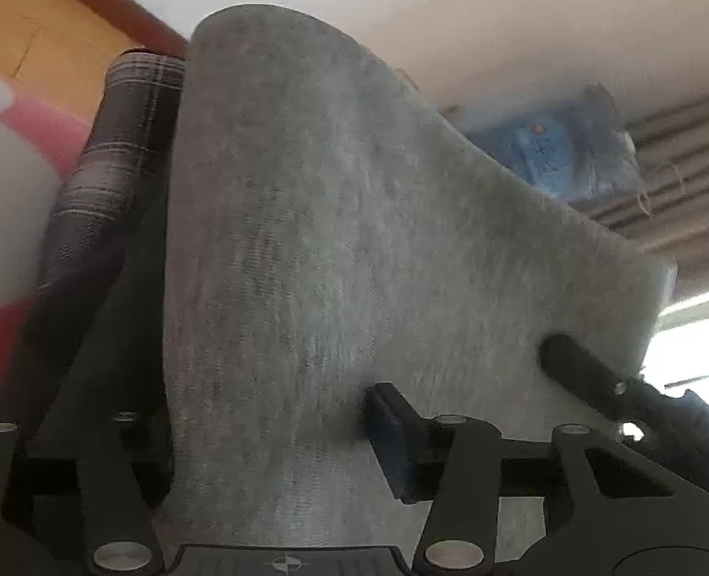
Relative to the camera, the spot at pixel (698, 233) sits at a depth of 0.996 metres.
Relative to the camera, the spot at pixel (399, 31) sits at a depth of 0.979 metres.
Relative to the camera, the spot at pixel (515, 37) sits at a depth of 0.976 metres.
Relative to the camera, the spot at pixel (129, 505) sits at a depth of 0.071 metres.
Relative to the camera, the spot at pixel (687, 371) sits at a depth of 1.419 metres.
